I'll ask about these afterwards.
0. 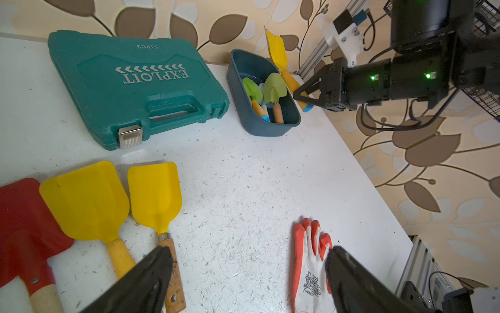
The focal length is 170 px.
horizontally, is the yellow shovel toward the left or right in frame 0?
Left
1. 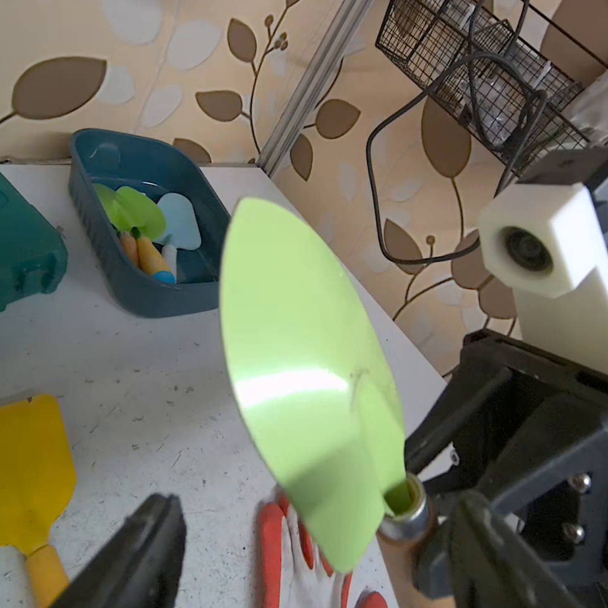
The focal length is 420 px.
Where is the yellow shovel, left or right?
Left
